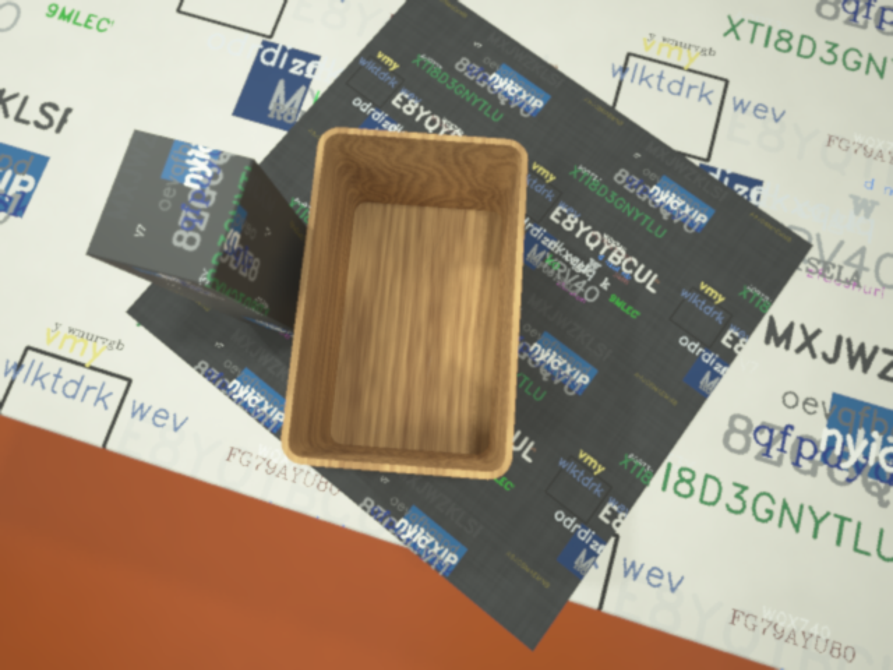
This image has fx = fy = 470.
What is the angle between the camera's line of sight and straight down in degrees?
9 degrees.
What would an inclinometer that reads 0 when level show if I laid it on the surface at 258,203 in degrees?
90 degrees.
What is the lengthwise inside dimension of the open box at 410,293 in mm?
178 millimeters.
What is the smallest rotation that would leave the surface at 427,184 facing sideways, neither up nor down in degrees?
0 degrees.
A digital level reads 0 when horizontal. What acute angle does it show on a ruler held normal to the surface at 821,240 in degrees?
90 degrees.
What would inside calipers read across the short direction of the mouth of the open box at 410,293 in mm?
111 millimeters.
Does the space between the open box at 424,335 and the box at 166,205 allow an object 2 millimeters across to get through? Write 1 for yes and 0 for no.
1
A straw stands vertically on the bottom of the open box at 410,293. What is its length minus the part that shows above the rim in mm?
91 millimeters.
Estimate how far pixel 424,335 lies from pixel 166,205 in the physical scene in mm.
186 millimeters.
